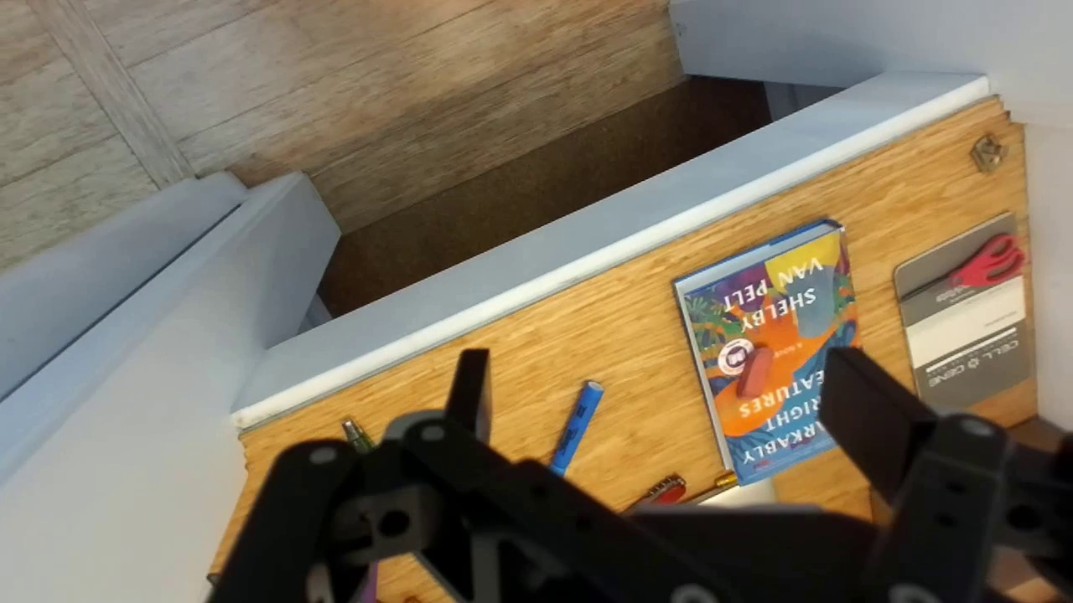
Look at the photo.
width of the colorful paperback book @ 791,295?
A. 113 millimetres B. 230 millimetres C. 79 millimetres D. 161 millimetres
D. 161 millimetres

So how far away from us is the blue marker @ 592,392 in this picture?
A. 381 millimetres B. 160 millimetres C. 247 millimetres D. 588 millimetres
D. 588 millimetres

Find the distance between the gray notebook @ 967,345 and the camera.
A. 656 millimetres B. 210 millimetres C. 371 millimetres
A. 656 millimetres

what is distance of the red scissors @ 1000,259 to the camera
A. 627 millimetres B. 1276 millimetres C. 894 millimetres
A. 627 millimetres

